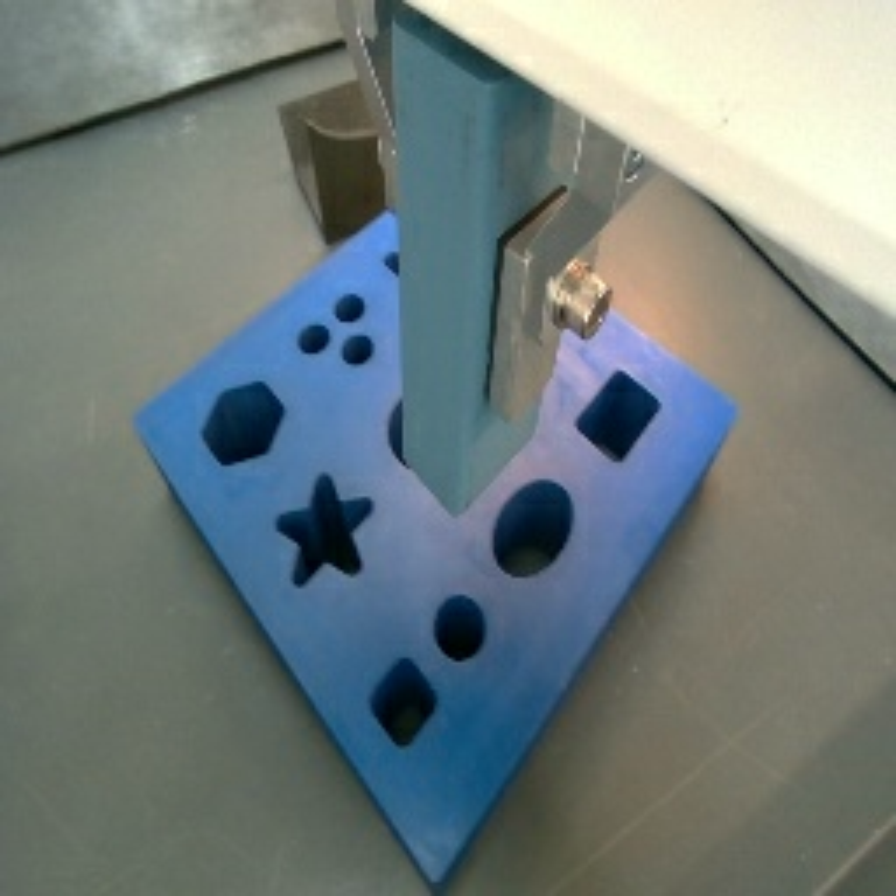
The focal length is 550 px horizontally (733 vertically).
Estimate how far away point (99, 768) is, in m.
0.26
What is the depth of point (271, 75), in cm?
55.0
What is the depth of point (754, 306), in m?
0.39
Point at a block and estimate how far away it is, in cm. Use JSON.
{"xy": [435, 649], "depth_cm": 23.1}
